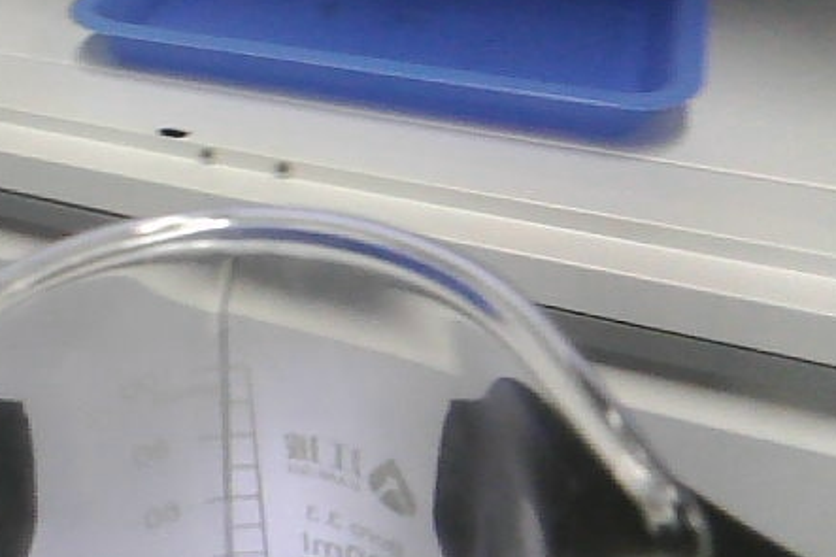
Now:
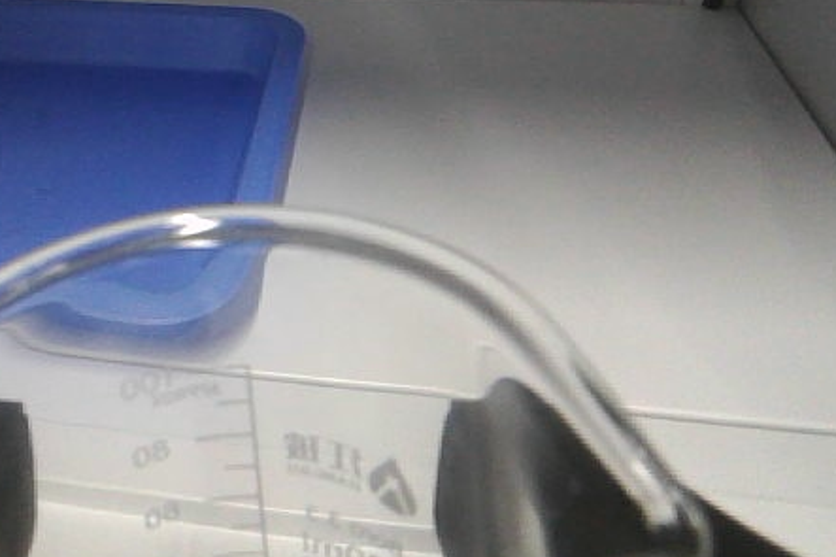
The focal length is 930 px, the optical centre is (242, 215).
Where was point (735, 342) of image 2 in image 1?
out of view
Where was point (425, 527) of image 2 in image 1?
moved
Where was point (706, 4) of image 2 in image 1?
out of view
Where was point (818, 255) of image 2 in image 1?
out of view
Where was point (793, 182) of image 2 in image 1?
out of view
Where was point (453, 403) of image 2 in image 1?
on the gripper
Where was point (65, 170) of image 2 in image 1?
[506, 28]
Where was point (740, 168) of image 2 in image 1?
out of view
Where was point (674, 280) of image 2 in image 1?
out of view
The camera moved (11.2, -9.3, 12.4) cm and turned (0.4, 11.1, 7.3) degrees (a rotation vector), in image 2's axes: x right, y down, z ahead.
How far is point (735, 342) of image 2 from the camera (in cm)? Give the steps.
Same point in image 1: out of view, so can't triangulate
Depth by eye ≈ 33.1 cm
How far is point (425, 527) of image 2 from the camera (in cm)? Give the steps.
Same point in image 1: it moved, so can't triangulate
Depth by eye ≈ 12.6 cm
